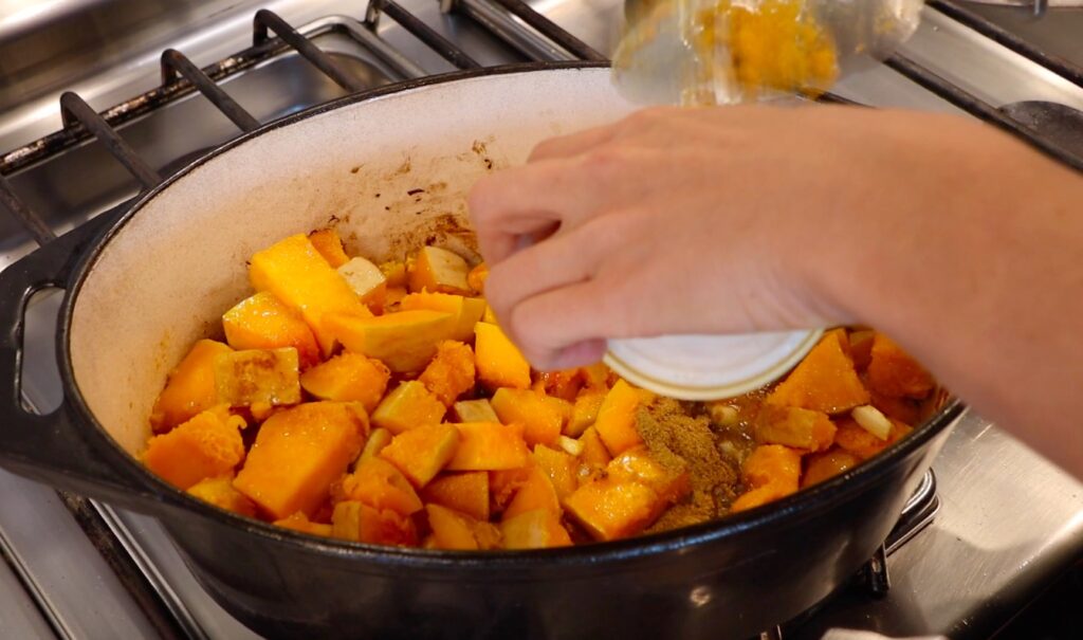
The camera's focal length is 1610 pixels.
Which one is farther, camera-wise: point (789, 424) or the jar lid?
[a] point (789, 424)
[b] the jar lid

a

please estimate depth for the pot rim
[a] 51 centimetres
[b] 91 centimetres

a

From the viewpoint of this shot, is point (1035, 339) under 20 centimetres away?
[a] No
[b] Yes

a

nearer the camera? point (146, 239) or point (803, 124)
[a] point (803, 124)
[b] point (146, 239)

a

